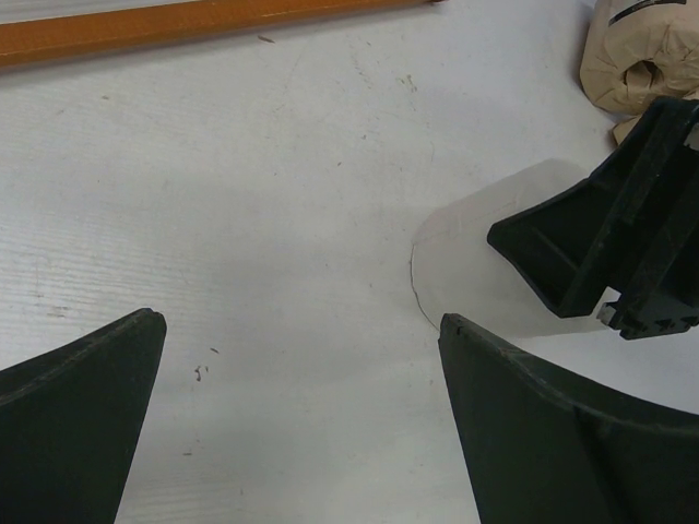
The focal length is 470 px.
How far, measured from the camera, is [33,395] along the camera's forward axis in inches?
3.09

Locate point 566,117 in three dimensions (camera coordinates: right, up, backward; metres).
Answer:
(0.218, 0.146, -0.493)

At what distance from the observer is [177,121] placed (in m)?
0.29

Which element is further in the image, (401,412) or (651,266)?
(401,412)

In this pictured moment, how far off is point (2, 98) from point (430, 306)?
30.0 cm

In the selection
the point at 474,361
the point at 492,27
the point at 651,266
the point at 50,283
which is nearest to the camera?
the point at 474,361

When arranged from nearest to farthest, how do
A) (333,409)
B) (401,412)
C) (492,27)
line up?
(333,409) < (401,412) < (492,27)

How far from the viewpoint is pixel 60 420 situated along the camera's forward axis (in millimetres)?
87

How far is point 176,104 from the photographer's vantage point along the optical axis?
297 millimetres

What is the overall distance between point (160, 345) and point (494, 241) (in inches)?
8.02

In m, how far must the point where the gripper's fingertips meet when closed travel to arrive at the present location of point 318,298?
0.17

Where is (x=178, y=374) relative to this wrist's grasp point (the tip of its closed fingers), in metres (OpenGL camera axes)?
(-0.082, -0.046, -0.116)

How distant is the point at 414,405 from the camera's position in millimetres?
337

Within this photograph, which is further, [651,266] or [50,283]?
[50,283]

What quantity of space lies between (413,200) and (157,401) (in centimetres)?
23.4

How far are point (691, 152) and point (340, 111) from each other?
0.755 feet

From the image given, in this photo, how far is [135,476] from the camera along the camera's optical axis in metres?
0.24

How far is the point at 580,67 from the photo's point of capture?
0.52 metres

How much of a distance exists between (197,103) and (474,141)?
24.0 centimetres

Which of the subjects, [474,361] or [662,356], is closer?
[474,361]

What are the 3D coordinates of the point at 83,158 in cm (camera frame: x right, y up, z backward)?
(-15.4, 6.0, -26.3)

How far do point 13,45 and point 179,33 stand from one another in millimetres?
92

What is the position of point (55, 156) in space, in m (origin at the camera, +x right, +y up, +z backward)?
(-0.167, 0.060, -0.255)

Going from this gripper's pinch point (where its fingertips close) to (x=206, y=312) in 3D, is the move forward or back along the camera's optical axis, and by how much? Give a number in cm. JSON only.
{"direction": "forward", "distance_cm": 13.1}

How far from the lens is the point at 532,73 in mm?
482

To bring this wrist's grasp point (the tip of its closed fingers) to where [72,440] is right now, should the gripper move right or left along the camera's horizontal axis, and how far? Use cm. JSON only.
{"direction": "left", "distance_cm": 4.0}

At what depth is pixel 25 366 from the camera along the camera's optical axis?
3.62 inches
